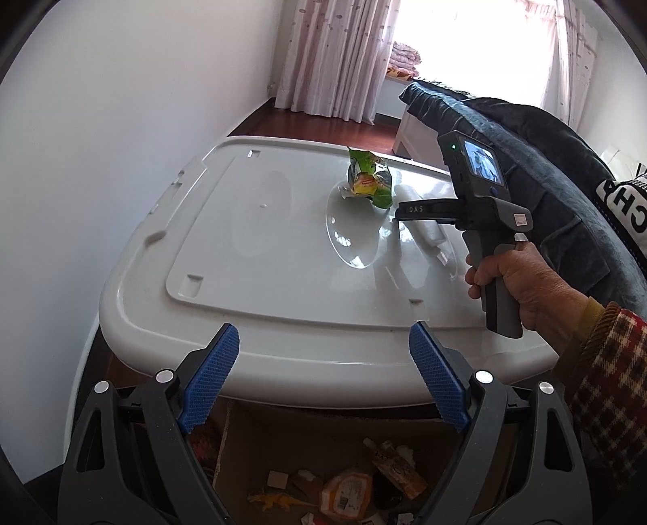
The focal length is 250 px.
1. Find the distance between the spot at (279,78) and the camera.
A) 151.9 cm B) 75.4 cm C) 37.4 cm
A) 151.9 cm
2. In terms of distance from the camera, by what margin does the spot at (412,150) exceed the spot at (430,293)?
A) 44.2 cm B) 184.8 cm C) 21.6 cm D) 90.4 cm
D) 90.4 cm
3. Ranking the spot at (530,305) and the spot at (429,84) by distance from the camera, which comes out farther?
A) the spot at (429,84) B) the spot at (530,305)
A) the spot at (429,84)
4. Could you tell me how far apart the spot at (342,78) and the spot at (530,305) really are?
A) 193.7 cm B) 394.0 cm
A) 193.7 cm
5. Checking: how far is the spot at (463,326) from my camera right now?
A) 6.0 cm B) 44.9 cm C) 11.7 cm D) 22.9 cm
D) 22.9 cm
